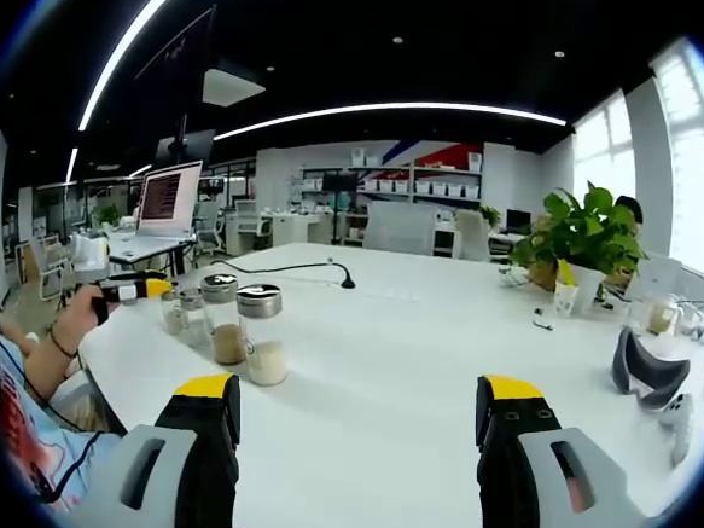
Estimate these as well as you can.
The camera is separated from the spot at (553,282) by sixty-five centimetres.
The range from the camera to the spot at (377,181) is five hundred twenty centimetres.
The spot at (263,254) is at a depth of one hundred seven centimetres.
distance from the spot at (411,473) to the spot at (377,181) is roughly five hundred forty centimetres
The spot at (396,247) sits one hundred fifty-eight centimetres from the camera.
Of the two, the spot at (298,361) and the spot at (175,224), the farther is the spot at (175,224).
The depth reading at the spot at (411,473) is seventeen centimetres.
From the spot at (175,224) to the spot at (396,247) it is one hundred twenty-four centimetres.
